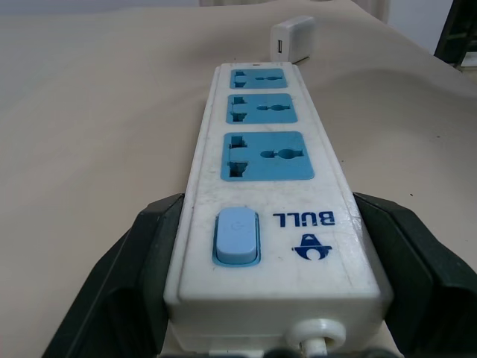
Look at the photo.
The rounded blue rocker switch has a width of 1.2 cm.
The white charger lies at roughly 24.7 cm from the camera.
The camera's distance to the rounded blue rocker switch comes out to 7.5 cm.
